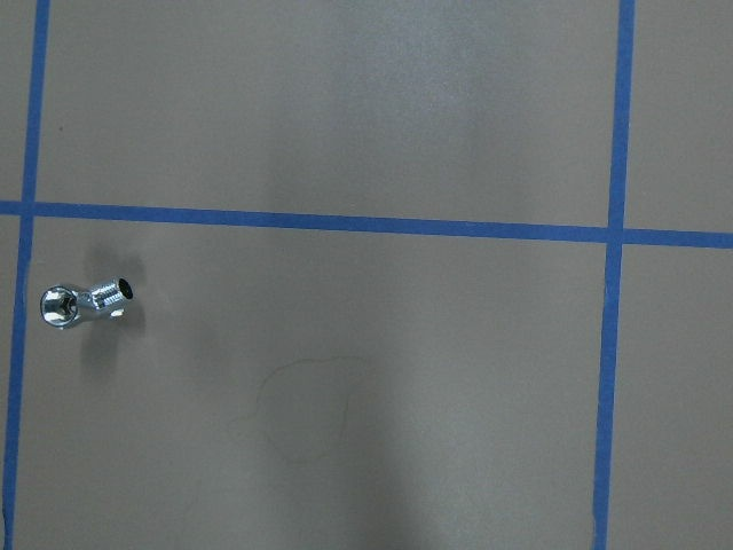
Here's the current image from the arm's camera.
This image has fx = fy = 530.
For the surface at column 80, row 292 versus the surface at column 38, row 47, closer to the camera is the surface at column 80, row 292.
The depth of the surface at column 480, row 464 is 14 in.
Straight-line distance, the surface at column 38, row 47 to the surface at column 356, row 532: 16 in.
A straight line from the surface at column 464, row 229 to the surface at column 480, row 464 would be 6 in long.
Measured from the camera, the surface at column 464, row 229 is 14 in away.
A straight line from the surface at column 110, row 287 to the surface at column 222, row 71 would be 6 in long.
The z-distance from the camera to the surface at column 110, row 287 is 13 in.
